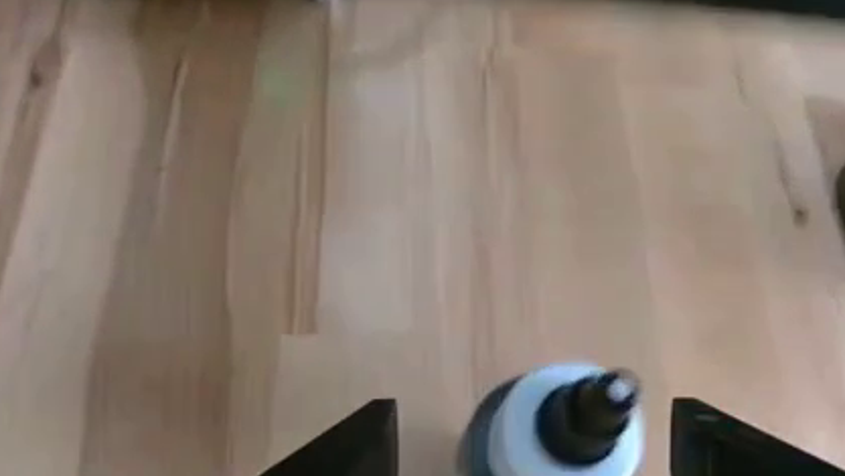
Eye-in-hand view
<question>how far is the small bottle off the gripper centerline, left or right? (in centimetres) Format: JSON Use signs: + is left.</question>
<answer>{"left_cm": -0.2}</answer>
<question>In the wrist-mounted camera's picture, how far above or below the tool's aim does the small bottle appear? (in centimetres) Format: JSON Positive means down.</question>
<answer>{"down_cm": 0.7}</answer>
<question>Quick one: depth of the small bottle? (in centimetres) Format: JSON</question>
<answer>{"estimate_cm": 11.5}</answer>
